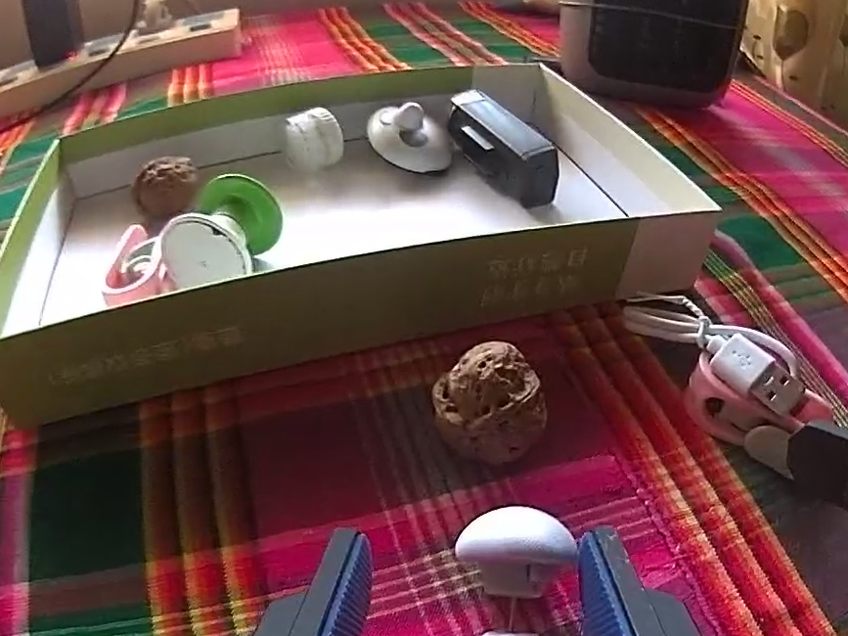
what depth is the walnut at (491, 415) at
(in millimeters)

139 mm.

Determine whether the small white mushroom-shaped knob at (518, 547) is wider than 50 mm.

No.

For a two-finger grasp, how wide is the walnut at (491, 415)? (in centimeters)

2.8 cm.

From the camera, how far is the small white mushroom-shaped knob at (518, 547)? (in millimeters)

118 mm.

